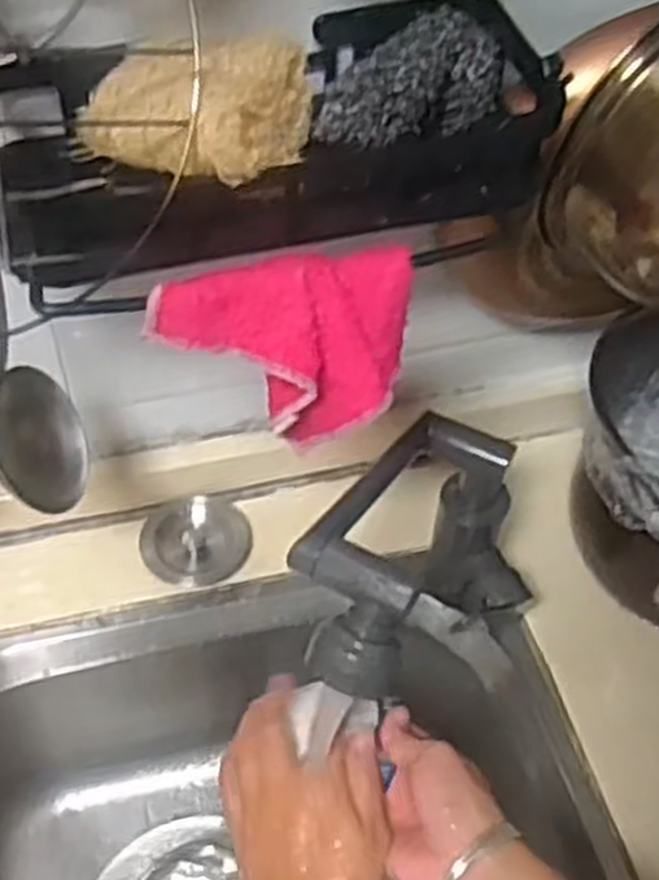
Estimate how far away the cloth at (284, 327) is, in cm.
47.1
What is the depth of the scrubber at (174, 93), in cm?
47.9
